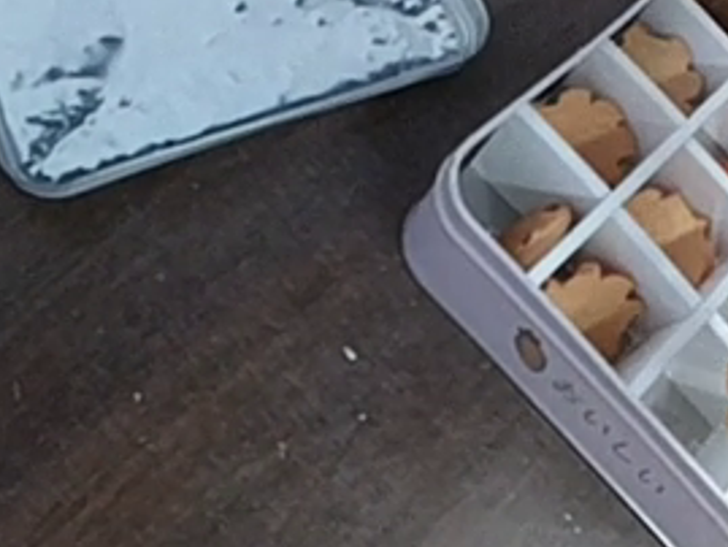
### What's the distance from my viewpoint to the point at [456, 39]? Use centimetres. Use a full sentence.
Looking through the camera, the point at [456, 39] is about 34.6 centimeters away.

### Depth reading at the point at [71, 320]? Use centimetres. Use a full sentence.
The point at [71, 320] is at a depth of 28.8 centimeters.

### Compute the depth of the point at [342, 236] in camera coordinates. Use centimetres. Use a full sentence.
The estimated depth of the point at [342, 236] from the camera is 31.5 centimeters.

### Compared to the point at [523, 282], how much farther from the lens is the point at [456, 304]? Use centimetres. Use a full sentence.
Relative to the camera, the point at [456, 304] is deeper than the point at [523, 282] by 4.1 centimeters.

### From the camera, how far is the point at [642, 109]? Use centimetres. Use a full sentence.
The point at [642, 109] sits 30.6 centimeters from the camera.

### Tell me how far it is between the point at [456, 304] and the point at [71, 320]. Use centimetres. Use a full sentence.
As the crow flies, the point at [456, 304] to the point at [71, 320] is 12.7 centimeters.

### Checking: how far is the point at [458, 494] from my camera right now? Use centimetres. Use a full sentence.
The point at [458, 494] is at a depth of 29.7 centimeters.

